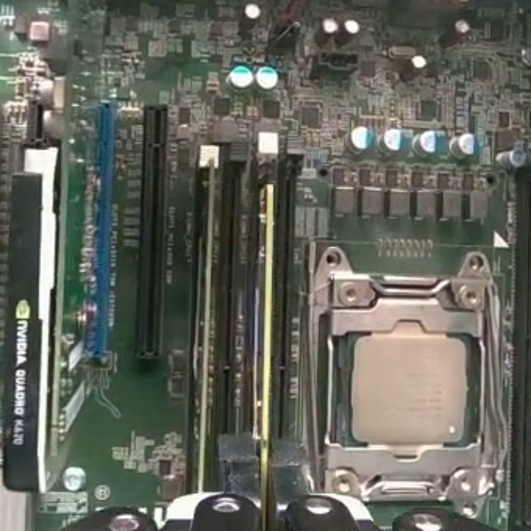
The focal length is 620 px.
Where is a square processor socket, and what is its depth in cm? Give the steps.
Location: (408, 374)
Opposite edges: (409, 327), (409, 444)
Apparent size = 444 - 327 = 117 px
Real size: about 4.3 cm
Depth = focal length * real size / apparent size = 620 * 4.3 / 117 = 22.8 cm
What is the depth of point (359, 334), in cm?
22.9
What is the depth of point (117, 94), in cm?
22.9
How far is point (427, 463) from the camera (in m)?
0.228
